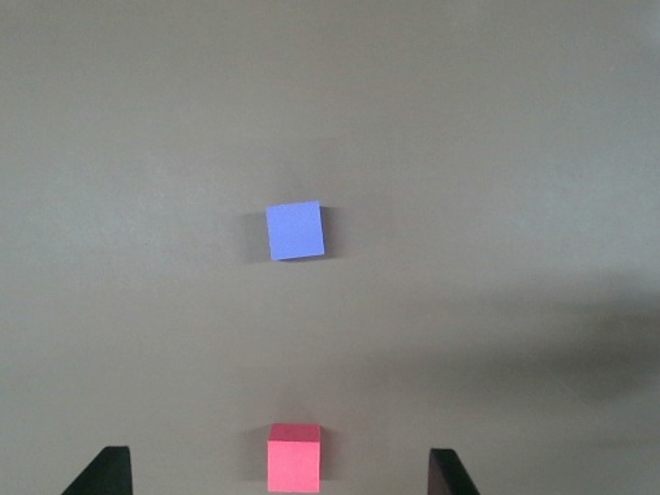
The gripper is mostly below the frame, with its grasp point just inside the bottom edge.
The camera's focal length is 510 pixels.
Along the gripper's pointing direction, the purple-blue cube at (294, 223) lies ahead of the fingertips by 41.3 cm.
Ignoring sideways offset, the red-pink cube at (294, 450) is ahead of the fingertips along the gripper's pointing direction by 40.6 cm.
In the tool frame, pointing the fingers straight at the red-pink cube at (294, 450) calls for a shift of 0.9 cm to the left and 16.3 cm down.
